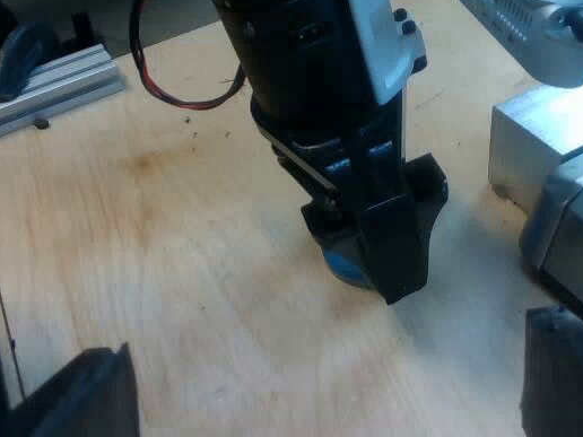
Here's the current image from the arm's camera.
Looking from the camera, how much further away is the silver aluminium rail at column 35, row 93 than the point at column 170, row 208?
approx. 81 mm

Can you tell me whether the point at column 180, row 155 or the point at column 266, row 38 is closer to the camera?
the point at column 266, row 38

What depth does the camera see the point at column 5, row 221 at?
approx. 427 mm

